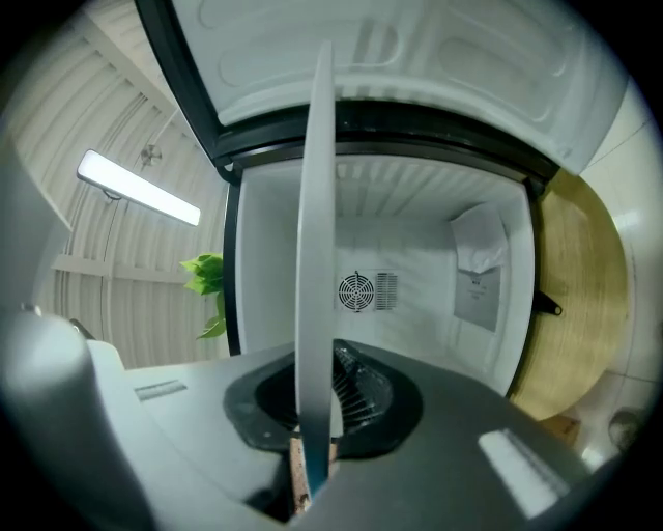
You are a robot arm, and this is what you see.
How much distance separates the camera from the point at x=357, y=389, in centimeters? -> 7.3
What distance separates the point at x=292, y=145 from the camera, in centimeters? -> 10.9
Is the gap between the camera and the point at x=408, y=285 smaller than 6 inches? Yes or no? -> No
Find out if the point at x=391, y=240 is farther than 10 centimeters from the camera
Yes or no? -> Yes
